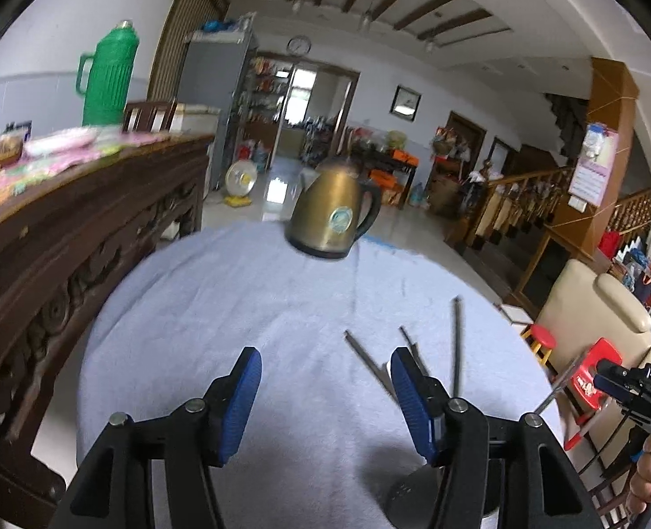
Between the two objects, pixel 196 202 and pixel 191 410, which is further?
pixel 196 202

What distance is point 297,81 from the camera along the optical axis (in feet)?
12.767

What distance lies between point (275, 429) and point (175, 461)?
0.237 m

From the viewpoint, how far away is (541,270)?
1911 mm

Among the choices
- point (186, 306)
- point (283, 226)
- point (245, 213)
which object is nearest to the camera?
point (186, 306)

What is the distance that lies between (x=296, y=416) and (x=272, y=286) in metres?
0.252

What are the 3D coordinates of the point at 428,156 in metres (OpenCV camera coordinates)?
(1.922, -2.047, 4.570)

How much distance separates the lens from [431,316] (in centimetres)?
52.2

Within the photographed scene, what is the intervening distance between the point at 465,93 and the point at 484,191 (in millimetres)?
2746

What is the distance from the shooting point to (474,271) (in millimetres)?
2707

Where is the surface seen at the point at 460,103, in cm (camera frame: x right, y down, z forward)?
(255.7, -310.4, 405.3)

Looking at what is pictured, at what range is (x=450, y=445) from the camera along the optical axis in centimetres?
6.0

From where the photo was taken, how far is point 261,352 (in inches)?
13.27

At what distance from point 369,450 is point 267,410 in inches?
4.84

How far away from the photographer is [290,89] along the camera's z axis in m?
3.880

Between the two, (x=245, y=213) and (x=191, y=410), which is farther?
(x=245, y=213)

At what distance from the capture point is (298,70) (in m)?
3.780

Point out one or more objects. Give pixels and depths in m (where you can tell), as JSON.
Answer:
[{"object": "cream sofa", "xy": [598, 306]}, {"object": "grey-blue cloth", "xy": [235, 315], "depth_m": 0.383}, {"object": "green thermos", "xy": [106, 73]}, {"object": "gold kettle", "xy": [333, 218], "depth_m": 0.575}, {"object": "dark carved sideboard", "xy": [72, 244]}]
